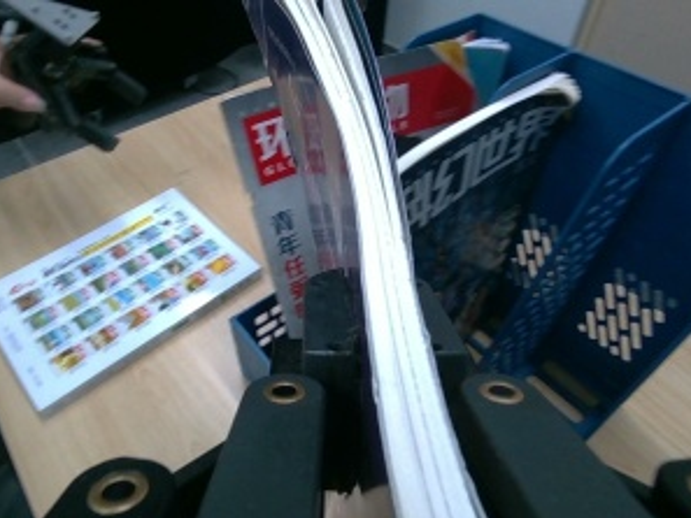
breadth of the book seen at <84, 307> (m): 0.255
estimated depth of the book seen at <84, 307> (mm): 532
